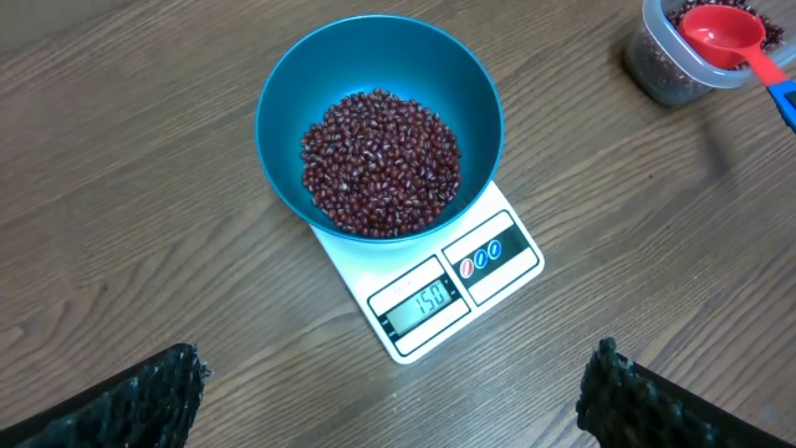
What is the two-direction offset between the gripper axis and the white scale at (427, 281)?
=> right 0.02 m, down 0.11 m
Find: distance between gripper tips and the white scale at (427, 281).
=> 0.23 m
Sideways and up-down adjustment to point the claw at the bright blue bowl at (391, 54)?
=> left 0.01 m, up 0.05 m
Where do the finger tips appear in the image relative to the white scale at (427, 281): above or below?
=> below
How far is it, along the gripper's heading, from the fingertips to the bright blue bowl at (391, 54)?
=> 0.27 m
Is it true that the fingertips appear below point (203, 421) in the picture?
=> no
